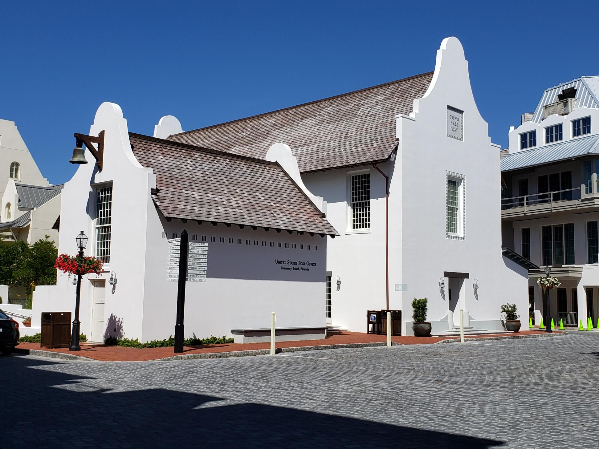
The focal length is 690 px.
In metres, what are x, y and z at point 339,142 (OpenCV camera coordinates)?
(1.89, -3.93, 32.79)

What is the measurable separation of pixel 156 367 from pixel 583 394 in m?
8.96

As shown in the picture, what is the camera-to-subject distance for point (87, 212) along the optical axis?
76.8ft

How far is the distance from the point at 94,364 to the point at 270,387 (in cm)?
617

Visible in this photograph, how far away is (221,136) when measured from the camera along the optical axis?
4132 cm

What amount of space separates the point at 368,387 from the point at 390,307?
55.0ft

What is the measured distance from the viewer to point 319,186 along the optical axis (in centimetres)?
3294

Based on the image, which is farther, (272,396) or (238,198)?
(238,198)

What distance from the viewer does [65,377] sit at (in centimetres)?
1364

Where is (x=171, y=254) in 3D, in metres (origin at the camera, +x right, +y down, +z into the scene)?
(-3.68, 0.85, 19.69)

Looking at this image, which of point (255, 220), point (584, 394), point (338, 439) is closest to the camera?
point (338, 439)

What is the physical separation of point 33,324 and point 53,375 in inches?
496

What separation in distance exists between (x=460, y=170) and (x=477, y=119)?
11.6 feet

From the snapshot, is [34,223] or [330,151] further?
[34,223]

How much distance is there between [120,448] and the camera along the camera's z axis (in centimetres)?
719

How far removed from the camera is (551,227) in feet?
147

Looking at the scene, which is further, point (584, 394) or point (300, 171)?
point (300, 171)

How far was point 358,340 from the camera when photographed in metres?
24.6

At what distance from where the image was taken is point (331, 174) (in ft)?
106

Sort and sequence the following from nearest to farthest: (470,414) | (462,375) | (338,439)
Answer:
(338,439) < (470,414) < (462,375)

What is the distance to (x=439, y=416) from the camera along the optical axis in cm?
949

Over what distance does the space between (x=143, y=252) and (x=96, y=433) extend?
42.2 ft

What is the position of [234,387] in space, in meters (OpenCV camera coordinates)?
(-1.15, 2.91, 12.27)
